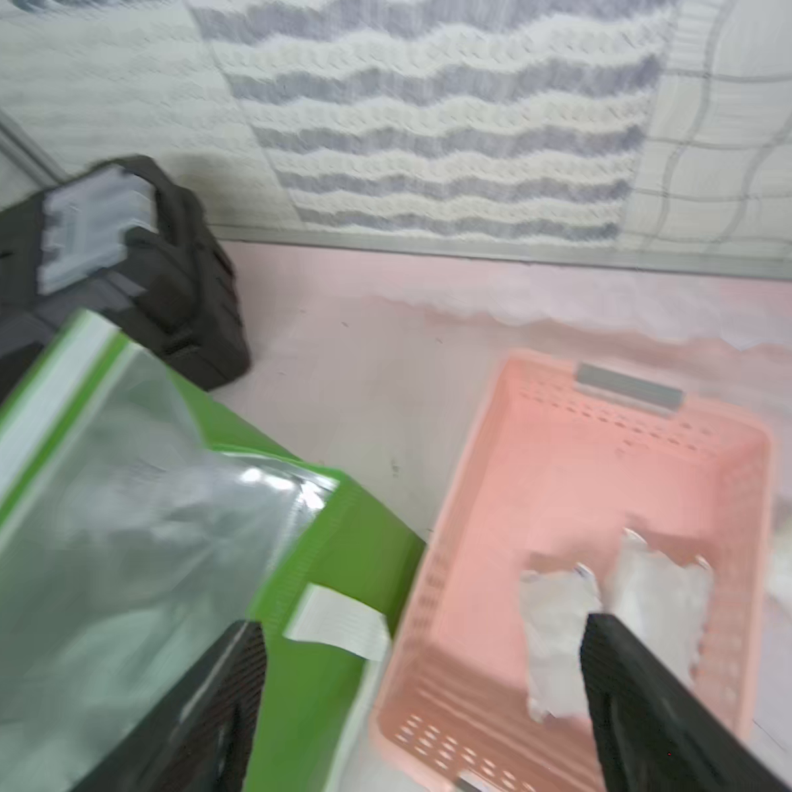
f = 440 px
What side-to-side motion aligns the claw with the ice pack at pixel (560,618)?
A: right 112 millimeters
B: left 112 millimeters
Answer: A: right 112 millimeters
Is 200 millimeters more than the distance from the fingertips to the pink basket at pixel (580,439)?
A: No
B: Yes
Answer: A: No
Is the ice pack at pixel (560,618) beyond where the jaws end up after a 100 millimeters advance along their pointing direction?
A: No
B: Yes
Answer: B: Yes
